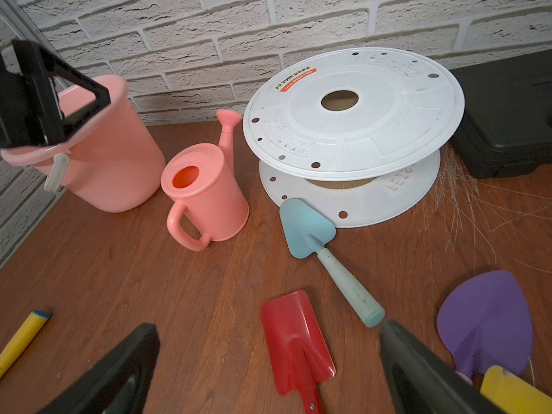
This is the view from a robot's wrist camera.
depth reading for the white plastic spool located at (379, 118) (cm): 31.0
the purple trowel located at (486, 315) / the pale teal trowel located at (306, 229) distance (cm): 21.3
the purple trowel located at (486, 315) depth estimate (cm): 24.8
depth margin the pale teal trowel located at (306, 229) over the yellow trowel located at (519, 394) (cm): 13.9
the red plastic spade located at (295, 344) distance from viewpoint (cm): 27.4
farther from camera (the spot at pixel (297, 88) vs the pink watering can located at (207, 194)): spot at pixel (297, 88)
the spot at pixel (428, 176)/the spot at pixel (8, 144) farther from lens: spot at pixel (428, 176)
